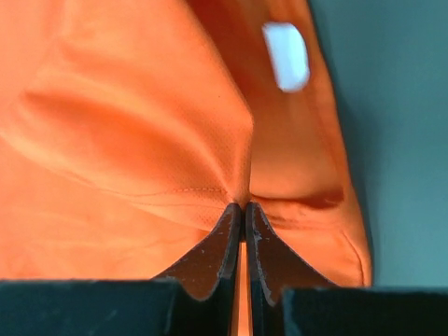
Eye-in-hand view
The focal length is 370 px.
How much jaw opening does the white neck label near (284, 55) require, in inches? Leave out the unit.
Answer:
0.6
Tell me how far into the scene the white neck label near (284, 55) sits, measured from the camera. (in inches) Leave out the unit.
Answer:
5.8
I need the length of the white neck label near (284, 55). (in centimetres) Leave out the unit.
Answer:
2.7
